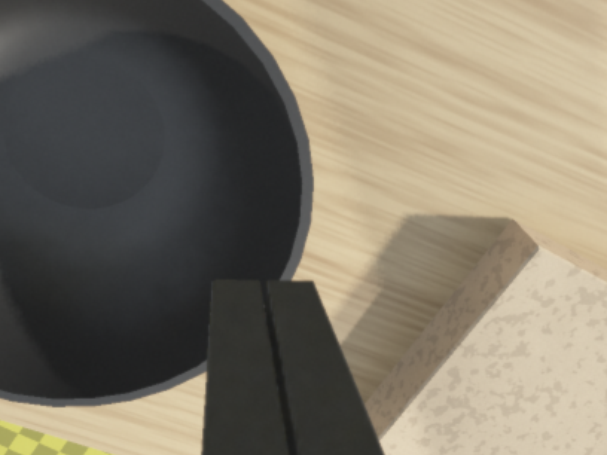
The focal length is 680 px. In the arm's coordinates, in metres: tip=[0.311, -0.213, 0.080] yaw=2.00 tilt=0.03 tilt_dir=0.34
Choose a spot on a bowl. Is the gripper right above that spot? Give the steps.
Bowl: pixel (46, 164)
Where the gripper would land: (231, 100)
Gap right in the picture ≈ -0.059 m
Gap up in the picture ≈ -0.027 m
Picture right, in the arm's axes = (cos(yaw), sin(yaw)) = (cos(2.00), sin(2.00)) = (-0.416, 0.909)
Picture up, in the arm's axes = (-sin(yaw), cos(yaw)) = (-0.909, -0.416)
Move = gap right × picture right + gap up × picture up = -0.059 × (-0.416, 0.909) + (-0.027) × (-0.909, -0.416) = (0.049, -0.042) m
New position = tip + move = (0.311, -0.213) + (0.049, -0.042) = (0.360, -0.255) m
Length of the move = √(0.049² + (-0.042)²) = 0.065 m
Lined up (within 0.02 m)? 0.065 ≥ 0.02, so no
